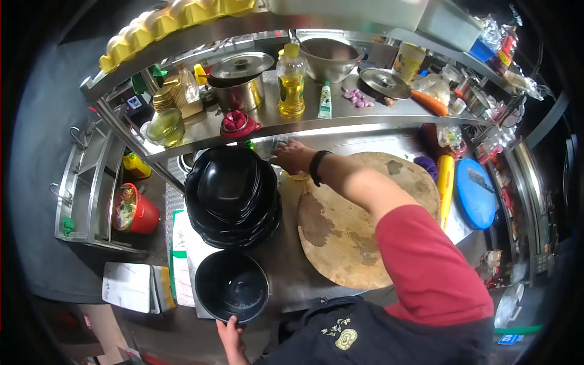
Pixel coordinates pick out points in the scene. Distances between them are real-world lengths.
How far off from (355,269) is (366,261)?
36 mm

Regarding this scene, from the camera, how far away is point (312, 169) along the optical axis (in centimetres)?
41.6

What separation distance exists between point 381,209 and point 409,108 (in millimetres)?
472

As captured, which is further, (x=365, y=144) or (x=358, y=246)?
(x=365, y=144)

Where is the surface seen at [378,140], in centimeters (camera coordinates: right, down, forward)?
(41.3, -20.9, 84.0)

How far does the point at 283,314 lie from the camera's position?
52.6 cm

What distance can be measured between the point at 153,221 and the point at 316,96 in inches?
65.67

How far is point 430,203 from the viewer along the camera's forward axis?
510mm

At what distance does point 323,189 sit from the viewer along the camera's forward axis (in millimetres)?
536

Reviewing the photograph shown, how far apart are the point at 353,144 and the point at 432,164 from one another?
0.415m

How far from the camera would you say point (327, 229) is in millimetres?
484

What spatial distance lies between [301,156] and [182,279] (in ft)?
3.921

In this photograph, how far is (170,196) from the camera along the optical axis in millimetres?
1558

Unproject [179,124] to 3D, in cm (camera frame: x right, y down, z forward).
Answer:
(-31.3, -16.1, 41.9)

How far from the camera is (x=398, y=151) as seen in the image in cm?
80.9

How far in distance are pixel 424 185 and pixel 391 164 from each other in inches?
5.90

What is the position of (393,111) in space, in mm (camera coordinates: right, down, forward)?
(321, -234, 518)

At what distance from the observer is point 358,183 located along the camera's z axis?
300mm

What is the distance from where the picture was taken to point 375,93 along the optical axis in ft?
1.679
